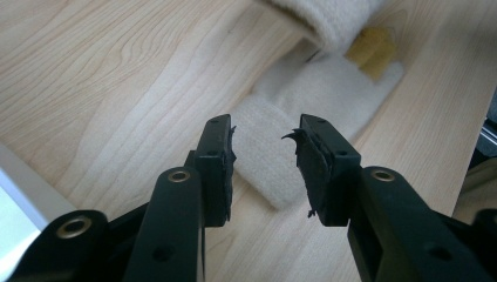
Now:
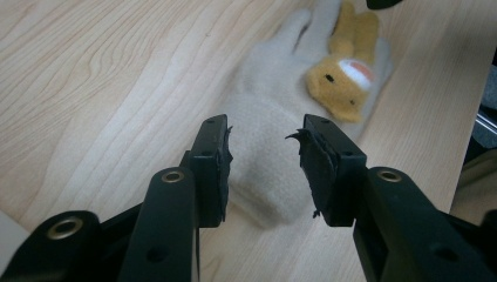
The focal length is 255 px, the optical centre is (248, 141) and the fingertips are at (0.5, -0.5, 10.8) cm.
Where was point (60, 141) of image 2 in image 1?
[92, 119]
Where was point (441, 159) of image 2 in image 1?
[447, 159]
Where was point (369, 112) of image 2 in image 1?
[376, 112]
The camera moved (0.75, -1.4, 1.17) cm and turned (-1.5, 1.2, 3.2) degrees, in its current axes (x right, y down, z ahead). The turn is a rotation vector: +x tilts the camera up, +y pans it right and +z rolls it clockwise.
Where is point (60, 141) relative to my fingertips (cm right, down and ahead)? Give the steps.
Match in image 1: (92, 119)
Lens distortion: small
Corrected for the turn = (92, 119) rotated by (1.5, -1.2, -3.2) degrees = (83, 121)
Parallax in x = 83 - 60 = 23 px
Pixels from centre = 83 - 248 = -165 px
Depth = (focal length * move right - pixels from centre * move ahead) / parallax = (255 * 0.75 - (-165) * 1.17) / 23 = (191.25 - (-193.05)) / 23 = 384.3 / 23 = 16.7 cm
Right of the camera: about -12.5 cm
Down from the camera: about 0.0 cm
Offset = (right, down, depth) - fingertips = (-12.5, 0.0, 16.7) - (0.5, -0.5, 10.8) = (-13.0, 0.5, 5.9) cm
Between the fingers? no
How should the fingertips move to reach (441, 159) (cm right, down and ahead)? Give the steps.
Match in image 1: (447, 159)
Lens distortion: small
Corrected for the turn = (447, 159) rotated by (1.5, -1.2, -3.2) degrees = (439, 141)
Parallax in y = 141 - 159 = -18 px
Pixels from centre = 141 - 141 = 0 px
Depth = (focal length * move down - pixels from centre * move ahead) / parallax = (255 * (-1.4) - 0 * 1.17) / (-18) = (-357 - 0) / (-18) = -357 / (-18) = 19.8 cm
Right of the camera = (x - centre x) * depth / focal length = (441 - 248) * 19.8 / 255 = 15.0 cm
Down from the camera = (y - centre y) * depth / focal length = (159 - 141) * 19.8 / 255 = 1.4 cm
Offset = (right, down, depth) - fingertips = (15.0, 1.4, 19.8) - (0.5, -0.5, 10.8) = (14.5, 1.9, 9.0) cm
Between the fingers? no
